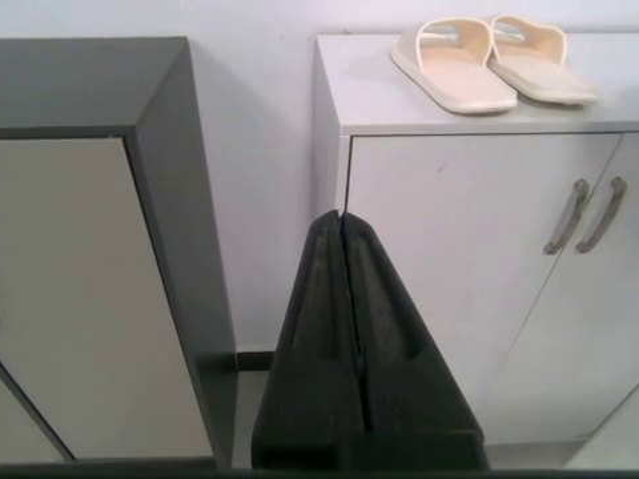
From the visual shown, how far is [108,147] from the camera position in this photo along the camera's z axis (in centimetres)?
34.8

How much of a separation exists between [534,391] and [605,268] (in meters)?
0.250

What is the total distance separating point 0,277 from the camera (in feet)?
1.399

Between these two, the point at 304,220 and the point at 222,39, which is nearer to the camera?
the point at 222,39

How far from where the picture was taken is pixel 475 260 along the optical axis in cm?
45.3

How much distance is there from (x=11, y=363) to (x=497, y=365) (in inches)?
24.43

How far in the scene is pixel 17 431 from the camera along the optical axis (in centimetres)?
61.5

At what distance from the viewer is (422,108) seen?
0.373 metres

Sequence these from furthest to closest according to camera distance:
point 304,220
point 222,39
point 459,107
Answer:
1. point 304,220
2. point 222,39
3. point 459,107

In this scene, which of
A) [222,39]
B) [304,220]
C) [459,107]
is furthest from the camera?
[304,220]

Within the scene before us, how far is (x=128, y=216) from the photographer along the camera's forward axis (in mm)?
392

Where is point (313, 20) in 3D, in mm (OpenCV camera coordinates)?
(-7, -259, 516)

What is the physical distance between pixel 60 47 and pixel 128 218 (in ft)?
0.812

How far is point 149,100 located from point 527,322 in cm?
48.2

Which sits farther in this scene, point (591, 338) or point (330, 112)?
point (591, 338)

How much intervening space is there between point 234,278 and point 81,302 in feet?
1.091

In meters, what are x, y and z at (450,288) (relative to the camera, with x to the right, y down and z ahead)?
(0.142, 0.053, 0.478)

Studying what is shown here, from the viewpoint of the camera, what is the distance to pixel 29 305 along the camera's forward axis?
1.495ft

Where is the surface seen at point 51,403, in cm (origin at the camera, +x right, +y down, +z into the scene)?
(-36.8, 22.6, 57.6)

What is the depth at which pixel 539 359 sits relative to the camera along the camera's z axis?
0.582 m

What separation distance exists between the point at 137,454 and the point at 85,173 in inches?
20.74

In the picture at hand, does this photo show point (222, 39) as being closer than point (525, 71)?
No

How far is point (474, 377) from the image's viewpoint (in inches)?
23.54
